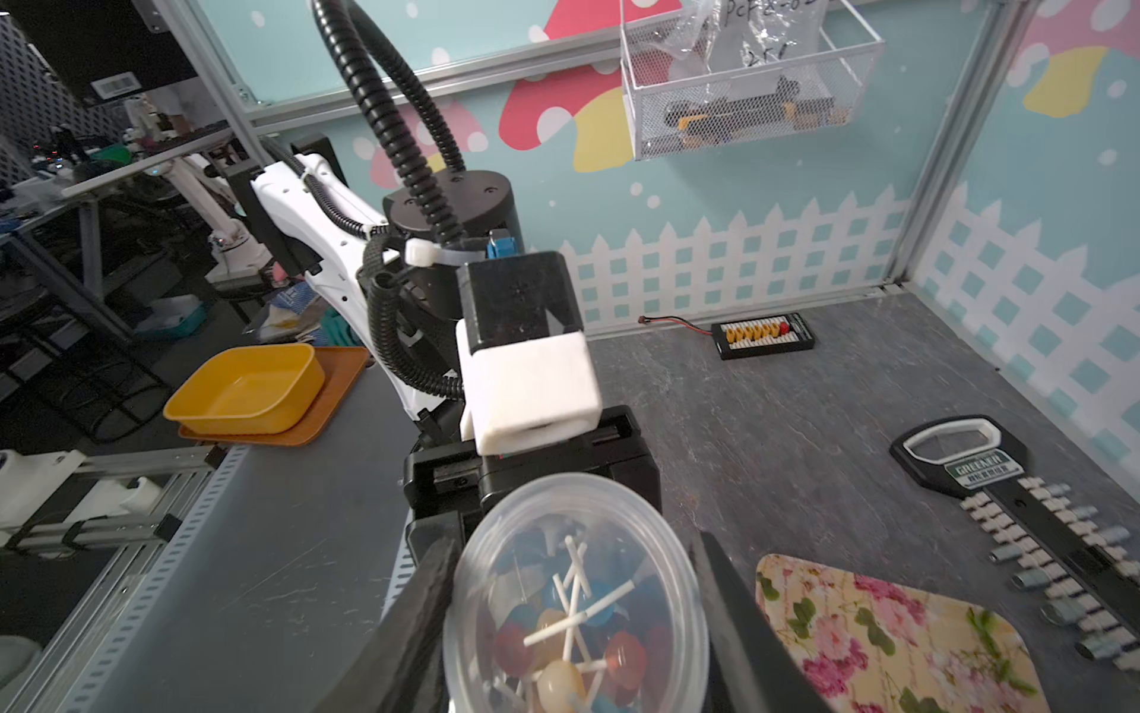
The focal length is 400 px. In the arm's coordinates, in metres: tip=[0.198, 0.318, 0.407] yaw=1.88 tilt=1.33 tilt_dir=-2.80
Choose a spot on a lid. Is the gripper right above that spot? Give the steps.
Lid: pixel (575, 556)
Spot straight below the gripper: (563, 573)
Error right in the picture: about 0.003 m
Error up in the picture: about 0.001 m
Picture right, in the arm's axes = (cos(yaw), sin(yaw)) = (cos(1.88), sin(1.88)) = (-0.304, 0.953)
Picture up, in the arm's axes = (-sin(yaw), cos(yaw)) = (-0.953, -0.304)
Move = error right * picture right + error up * picture up = 0.003 * (-0.304, 0.953) + 0.001 * (-0.953, -0.304) = (-0.002, 0.003) m
Goal = tip + move = (0.198, 0.318) + (-0.002, 0.003) = (0.196, 0.321) m
Distance to move = sqrt((-0.002)^2 + 0.003^2) = 0.004 m
Lined up (within 0.02 m)? 0.004 < 0.02, so yes
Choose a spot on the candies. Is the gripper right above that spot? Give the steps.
Candies: pixel (622, 659)
Spot straight below the gripper: (563, 573)
Error right in the picture: about 0.012 m
Error up in the picture: about -0.015 m
Picture right, in the arm's axes = (cos(yaw), sin(yaw)) = (cos(1.88), sin(1.88)) = (-0.304, 0.953)
Picture up, in the arm's axes = (-sin(yaw), cos(yaw)) = (-0.953, -0.304)
Move = error right * picture right + error up * picture up = 0.012 * (-0.304, 0.953) + (-0.015) * (-0.953, -0.304) = (0.011, 0.016) m
Goal = tip + move = (0.198, 0.318) + (0.011, 0.016) = (0.209, 0.334) m
Distance to move = sqrt(0.011^2 + 0.016^2) = 0.019 m
Lined up (within 0.02 m)? 0.019 < 0.02, so yes
